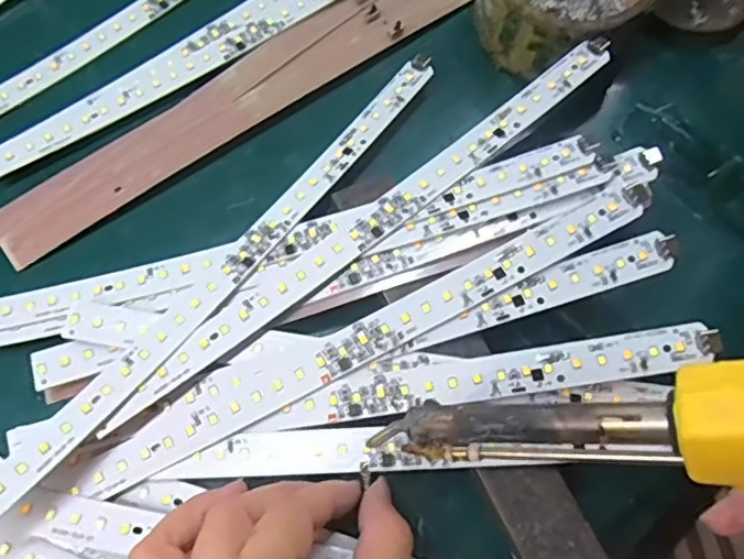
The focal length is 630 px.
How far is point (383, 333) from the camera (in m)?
0.26
